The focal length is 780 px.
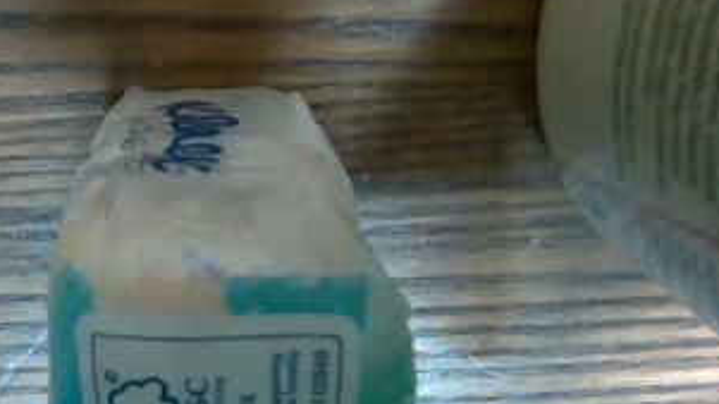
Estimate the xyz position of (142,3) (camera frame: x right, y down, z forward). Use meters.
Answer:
(-0.026, -0.023, 0.091)

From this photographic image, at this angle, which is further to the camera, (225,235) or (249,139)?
(249,139)

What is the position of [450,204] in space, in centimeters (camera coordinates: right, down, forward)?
(1.2, 0.1, 10.7)

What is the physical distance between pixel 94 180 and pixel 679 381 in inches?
3.84

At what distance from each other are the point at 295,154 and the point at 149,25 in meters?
0.032

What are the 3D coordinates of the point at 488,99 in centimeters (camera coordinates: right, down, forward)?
(1.6, -1.3, 10.3)

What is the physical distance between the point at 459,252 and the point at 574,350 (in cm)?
2.5

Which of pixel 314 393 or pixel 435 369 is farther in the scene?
pixel 435 369

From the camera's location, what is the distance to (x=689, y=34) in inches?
2.83

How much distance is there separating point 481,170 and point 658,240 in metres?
0.029

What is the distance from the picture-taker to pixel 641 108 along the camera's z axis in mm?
78

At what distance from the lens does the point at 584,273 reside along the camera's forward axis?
0.377 feet

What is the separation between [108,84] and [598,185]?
0.058 meters

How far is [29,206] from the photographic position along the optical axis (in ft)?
0.317

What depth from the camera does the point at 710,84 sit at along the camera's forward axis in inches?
2.72

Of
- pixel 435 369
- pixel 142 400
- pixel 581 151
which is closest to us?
pixel 142 400

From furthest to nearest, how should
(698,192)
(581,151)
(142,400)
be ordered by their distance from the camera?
1. (581,151)
2. (698,192)
3. (142,400)

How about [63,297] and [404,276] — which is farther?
[404,276]

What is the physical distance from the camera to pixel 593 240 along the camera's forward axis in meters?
0.113

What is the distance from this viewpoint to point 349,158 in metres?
0.102

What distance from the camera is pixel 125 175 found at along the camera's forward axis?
0.209 feet

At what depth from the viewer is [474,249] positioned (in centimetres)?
11.1
